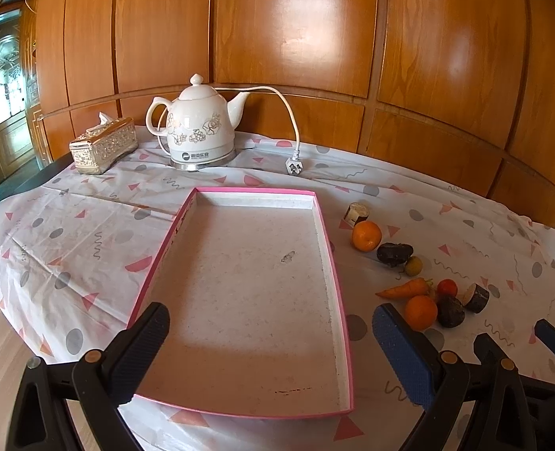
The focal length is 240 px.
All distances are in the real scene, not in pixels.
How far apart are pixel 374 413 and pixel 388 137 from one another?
1.731 feet

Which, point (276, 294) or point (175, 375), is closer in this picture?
point (175, 375)

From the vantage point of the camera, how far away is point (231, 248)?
29.8 cm

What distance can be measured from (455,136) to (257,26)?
51.8 cm

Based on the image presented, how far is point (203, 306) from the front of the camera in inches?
9.00

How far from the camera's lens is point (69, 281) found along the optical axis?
22.8cm

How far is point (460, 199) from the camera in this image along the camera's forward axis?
0.460m

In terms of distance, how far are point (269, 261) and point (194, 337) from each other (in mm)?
124

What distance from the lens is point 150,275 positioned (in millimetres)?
223

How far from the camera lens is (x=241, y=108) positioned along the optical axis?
469 mm

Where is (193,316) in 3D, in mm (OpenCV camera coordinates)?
(-83, 89, 219)

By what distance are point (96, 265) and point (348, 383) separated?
0.323 metres

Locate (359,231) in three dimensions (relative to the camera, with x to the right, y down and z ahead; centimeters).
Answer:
(10.7, 0.7, 30.5)

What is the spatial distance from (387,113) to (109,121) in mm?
693

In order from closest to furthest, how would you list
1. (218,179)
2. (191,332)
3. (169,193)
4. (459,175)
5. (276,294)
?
(191,332) → (276,294) → (169,193) → (218,179) → (459,175)

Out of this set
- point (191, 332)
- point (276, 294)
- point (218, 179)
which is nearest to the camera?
point (191, 332)

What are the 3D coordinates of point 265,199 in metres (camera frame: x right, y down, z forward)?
(-0.018, -0.039, 0.368)

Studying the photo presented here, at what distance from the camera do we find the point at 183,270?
26.3 centimetres

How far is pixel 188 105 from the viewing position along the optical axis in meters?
0.417

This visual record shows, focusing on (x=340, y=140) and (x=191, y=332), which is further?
(x=340, y=140)

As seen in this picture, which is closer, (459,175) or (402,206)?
(402,206)

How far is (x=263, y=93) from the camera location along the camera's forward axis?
513mm

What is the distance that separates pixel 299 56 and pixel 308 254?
16.93 inches
